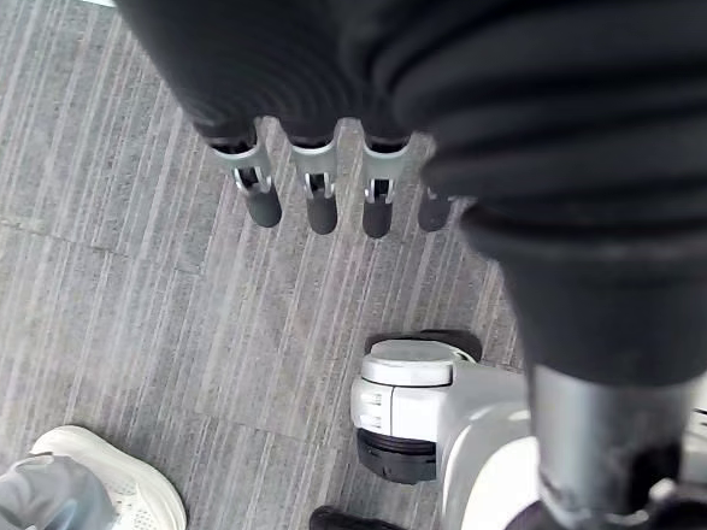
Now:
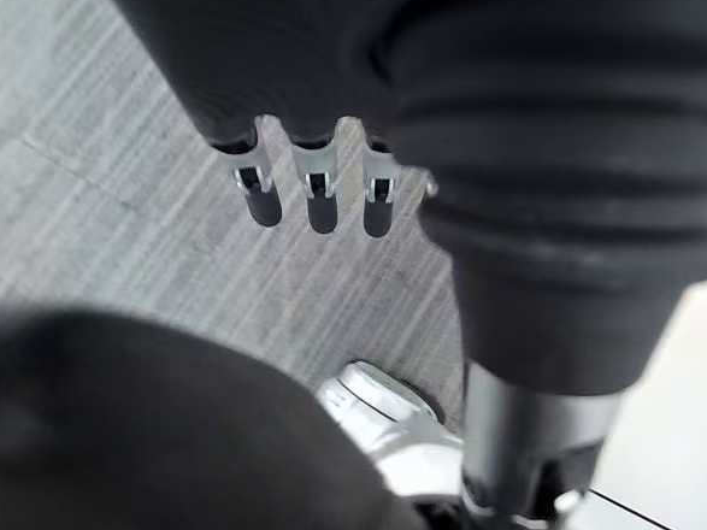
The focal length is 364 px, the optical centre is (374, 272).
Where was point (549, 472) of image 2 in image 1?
moved
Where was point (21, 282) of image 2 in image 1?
[31, 356]
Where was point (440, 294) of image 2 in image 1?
[439, 240]
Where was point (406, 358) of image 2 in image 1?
[423, 316]
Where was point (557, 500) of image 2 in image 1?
moved
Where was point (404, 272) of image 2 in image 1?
[397, 231]
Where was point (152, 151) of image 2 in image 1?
[103, 186]
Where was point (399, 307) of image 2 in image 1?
[401, 268]
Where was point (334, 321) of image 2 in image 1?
[341, 301]
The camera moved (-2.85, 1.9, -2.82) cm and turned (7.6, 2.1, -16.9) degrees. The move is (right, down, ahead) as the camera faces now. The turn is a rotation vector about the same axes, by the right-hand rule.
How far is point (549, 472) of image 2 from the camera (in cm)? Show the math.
Same point in image 1: it moved, so can't triangulate
Depth by eye ≈ 9.8 cm
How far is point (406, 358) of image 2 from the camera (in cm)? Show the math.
Same point in image 1: (423, 316)
Lens distortion: small
Without the rotation = (423, 316) rotated by (-7.6, -2.1, 16.9) degrees = (388, 376)
Parallax in x = 388 − 406 = -18 px
Pixels from centre = 388 − 374 = 14 px
Depth = (focal length × move right − pixels from centre × move ahead) / parallax = (364 × (-2.85) − 14 × (-2.82)) / (-18) = (-1037.4 − (-39.48)) / (-18) = -997.92 / (-18) = 55.4 cm
